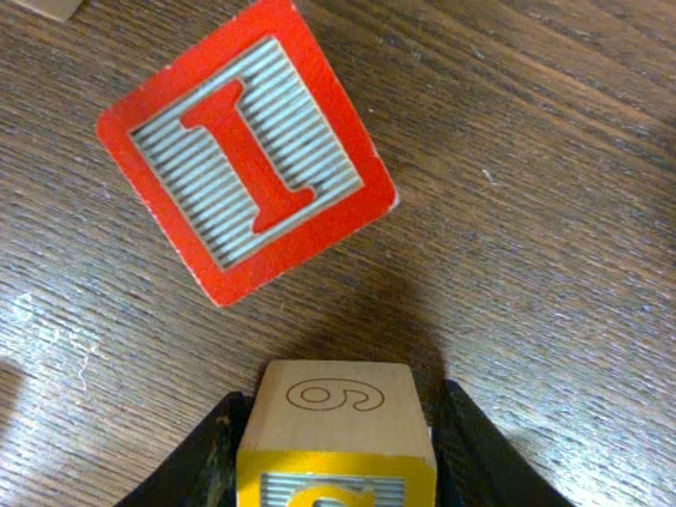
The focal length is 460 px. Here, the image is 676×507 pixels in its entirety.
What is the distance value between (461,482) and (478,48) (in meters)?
0.079

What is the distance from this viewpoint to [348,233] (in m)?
0.062

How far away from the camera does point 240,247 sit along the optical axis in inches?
2.49

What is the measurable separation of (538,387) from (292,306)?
56 millimetres

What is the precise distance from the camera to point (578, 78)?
8.7 centimetres

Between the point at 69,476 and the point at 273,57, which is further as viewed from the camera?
the point at 69,476

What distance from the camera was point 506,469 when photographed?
6.7 cm

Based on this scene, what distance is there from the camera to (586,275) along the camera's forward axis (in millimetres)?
95

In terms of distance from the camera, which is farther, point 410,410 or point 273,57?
point 410,410

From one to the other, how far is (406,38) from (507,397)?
77 millimetres

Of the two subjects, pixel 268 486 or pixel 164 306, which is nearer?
pixel 268 486

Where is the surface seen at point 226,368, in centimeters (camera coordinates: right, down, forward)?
(-2.5, 2.5, 10.1)

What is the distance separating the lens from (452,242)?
9.4cm

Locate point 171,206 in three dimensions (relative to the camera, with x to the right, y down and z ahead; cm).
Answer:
(-2.3, -0.6, 6.2)

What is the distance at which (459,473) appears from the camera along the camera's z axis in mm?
81

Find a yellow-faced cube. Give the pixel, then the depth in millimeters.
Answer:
[333,421], 79 millimeters

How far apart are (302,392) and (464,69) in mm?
69

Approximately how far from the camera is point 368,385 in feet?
0.295
